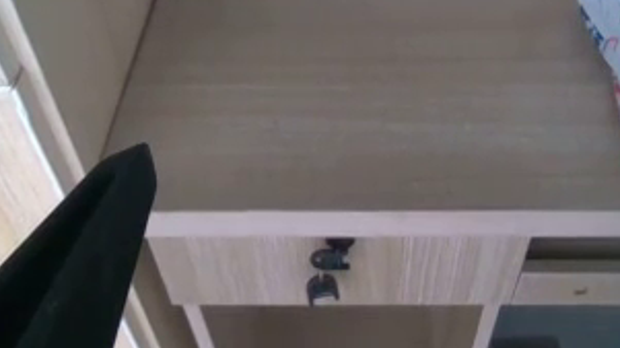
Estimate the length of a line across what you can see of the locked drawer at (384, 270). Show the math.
True size ≈ 28.5 cm
Edges: (161, 270), (518, 270)
Apparent size = 518 - 161 = 357 px
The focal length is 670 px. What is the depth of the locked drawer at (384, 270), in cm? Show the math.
Distance from the camera = focal length * true size / apparent size = 670 * 28.5 / 357 = 53.5 cm
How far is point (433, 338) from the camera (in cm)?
99.6
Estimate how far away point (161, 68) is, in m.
0.56
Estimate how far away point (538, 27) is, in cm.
59.4
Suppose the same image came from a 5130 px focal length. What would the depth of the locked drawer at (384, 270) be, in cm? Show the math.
Distance from the camera = focal length * true size / apparent size = 5130 * 28.5 / 357 = 409.5 cm
